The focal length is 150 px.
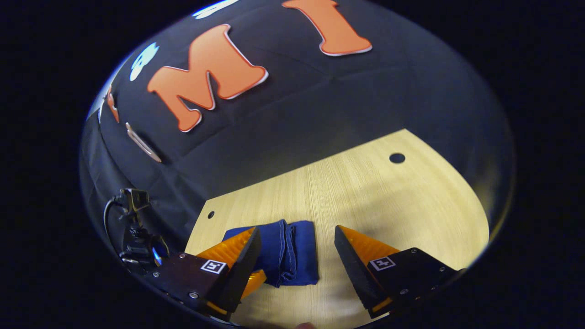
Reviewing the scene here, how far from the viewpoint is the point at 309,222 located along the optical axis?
36.3 centimetres

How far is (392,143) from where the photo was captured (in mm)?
473

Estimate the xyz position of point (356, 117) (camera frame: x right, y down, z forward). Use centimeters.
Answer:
(21.0, -19.4, 43.6)

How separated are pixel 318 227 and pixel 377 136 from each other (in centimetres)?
45.2

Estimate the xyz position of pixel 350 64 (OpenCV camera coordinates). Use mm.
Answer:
(159, -328, 289)

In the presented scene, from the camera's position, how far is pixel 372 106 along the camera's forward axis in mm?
403

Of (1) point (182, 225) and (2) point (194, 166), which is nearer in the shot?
(2) point (194, 166)

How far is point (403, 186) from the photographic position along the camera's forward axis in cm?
32.5

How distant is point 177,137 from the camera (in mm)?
418

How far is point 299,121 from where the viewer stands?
1.438ft

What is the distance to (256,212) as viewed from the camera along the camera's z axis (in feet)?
1.698

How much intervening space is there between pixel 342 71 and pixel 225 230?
2.455 feet

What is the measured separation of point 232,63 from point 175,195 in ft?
2.741

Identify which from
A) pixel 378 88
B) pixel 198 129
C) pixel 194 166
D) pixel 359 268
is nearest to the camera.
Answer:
pixel 359 268

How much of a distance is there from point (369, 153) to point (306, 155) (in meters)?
0.239

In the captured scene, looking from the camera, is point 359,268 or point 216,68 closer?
point 359,268

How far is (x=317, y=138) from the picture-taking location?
0.498 m

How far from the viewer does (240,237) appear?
120 mm

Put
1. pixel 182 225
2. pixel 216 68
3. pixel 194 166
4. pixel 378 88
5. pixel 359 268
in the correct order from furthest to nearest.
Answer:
1. pixel 182 225
2. pixel 194 166
3. pixel 378 88
4. pixel 216 68
5. pixel 359 268

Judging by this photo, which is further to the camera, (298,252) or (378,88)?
(378,88)

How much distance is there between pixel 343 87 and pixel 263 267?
58.4cm

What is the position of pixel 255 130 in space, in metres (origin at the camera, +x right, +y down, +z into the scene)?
(-0.122, -0.137, 0.447)

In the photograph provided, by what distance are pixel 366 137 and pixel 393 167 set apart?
180 millimetres
